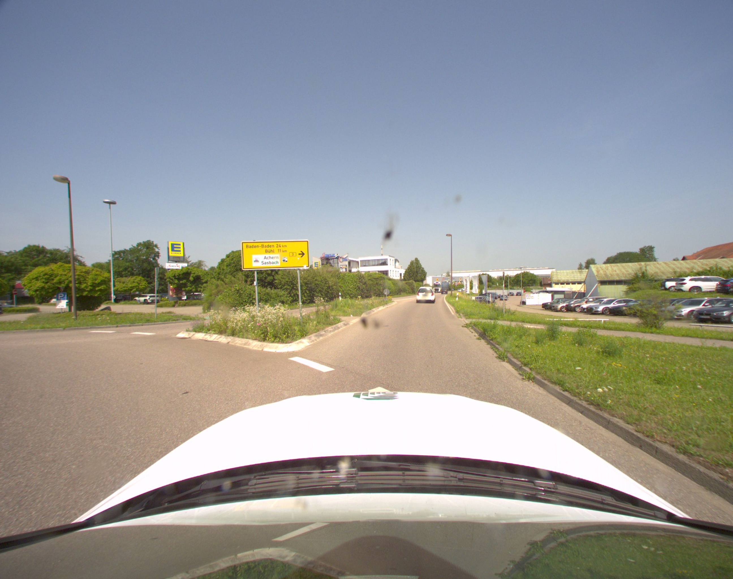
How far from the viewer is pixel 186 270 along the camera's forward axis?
34570mm

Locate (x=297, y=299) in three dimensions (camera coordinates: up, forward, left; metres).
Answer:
(-1.05, 25.16, 6.78)

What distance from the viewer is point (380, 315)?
1459cm

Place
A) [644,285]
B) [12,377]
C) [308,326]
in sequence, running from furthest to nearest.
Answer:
[644,285] → [308,326] → [12,377]

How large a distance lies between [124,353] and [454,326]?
10.2 metres

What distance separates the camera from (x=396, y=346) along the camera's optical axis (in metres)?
7.10

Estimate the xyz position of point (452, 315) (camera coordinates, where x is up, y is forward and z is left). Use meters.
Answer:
(-1.45, 14.50, -4.26)

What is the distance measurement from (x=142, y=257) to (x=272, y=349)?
94584mm

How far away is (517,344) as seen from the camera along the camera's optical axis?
6255 mm

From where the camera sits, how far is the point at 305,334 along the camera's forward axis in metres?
8.54

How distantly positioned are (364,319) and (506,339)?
280 inches

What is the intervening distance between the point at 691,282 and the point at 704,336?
25889mm

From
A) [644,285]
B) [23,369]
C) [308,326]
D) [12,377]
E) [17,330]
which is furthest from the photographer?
[644,285]

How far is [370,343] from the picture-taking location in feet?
25.4

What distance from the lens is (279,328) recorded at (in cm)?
849

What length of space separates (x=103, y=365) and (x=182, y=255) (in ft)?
120

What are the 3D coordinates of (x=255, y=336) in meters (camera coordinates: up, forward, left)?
(-1.54, 8.73, 3.69)

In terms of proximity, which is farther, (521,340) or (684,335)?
(684,335)

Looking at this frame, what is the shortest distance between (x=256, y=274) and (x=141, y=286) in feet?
112

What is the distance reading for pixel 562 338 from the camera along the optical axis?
7.23m

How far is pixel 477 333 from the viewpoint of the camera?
8.89m

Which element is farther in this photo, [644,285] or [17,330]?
[644,285]

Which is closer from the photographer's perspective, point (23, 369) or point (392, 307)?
point (23, 369)
